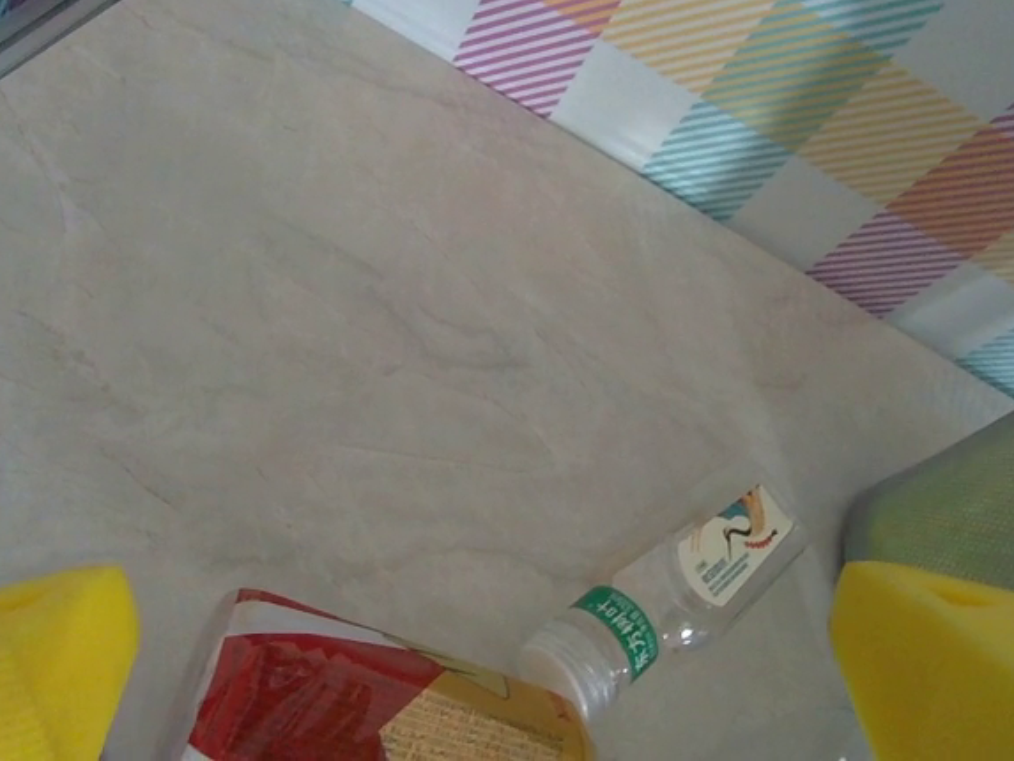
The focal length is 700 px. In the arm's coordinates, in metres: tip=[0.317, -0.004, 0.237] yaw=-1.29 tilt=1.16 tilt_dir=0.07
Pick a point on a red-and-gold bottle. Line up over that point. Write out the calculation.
Red-and-gold bottle: pixel (399, 708)
Where the gripper would land: (260, 746)
Offset right in the picture ≈ 0.042 m
Offset up in the picture ≈ 0.013 m
Picture right, in the arm's axes = (cos(yaw), sin(yaw)) = (cos(-1.29), sin(-1.29)) = (0.277, -0.961)
Picture up, in the arm's axes = (-sin(yaw), cos(yaw)) = (0.961, 0.277)
Move = offset right × picture right + offset up × picture up = 0.042 × (0.277, -0.961) + 0.013 × (0.961, 0.277) = (0.024, -0.037) m
Target = tip + move = (0.317, -0.004) + (0.024, -0.037) = (0.341, -0.041) m
Distance to move = √(0.024² + (-0.037)²) = 0.044 m
Lined up before the move (within 0.02 m)? 0.044 ≥ 0.02, so no
